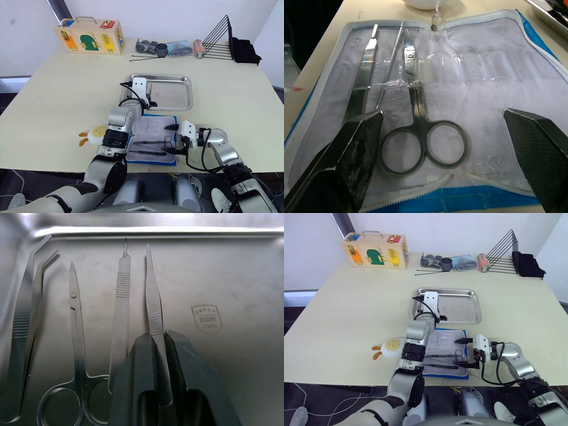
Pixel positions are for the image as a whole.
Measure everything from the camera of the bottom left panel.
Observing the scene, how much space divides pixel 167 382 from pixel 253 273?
12.3 cm

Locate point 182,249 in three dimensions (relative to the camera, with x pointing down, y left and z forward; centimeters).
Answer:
(-6.0, -3.4, 14.9)

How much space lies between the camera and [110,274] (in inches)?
5.16

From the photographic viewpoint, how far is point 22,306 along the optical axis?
4.29 inches

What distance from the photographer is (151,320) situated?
0.113 metres

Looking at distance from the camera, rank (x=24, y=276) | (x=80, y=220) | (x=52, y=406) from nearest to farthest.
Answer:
(x=52, y=406) < (x=24, y=276) < (x=80, y=220)

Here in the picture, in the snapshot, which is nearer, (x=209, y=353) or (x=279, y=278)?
(x=209, y=353)

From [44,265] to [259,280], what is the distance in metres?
0.170

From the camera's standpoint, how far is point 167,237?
0.155 metres

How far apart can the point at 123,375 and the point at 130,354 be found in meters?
0.012

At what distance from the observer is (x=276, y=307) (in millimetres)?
129

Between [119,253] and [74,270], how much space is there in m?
0.038

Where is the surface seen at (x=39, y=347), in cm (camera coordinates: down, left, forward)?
(1.7, 6.0, 10.1)

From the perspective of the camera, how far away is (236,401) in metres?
0.098

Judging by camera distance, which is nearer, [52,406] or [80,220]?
[52,406]

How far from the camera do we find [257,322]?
12.2cm

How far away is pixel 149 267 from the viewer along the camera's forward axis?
137 millimetres
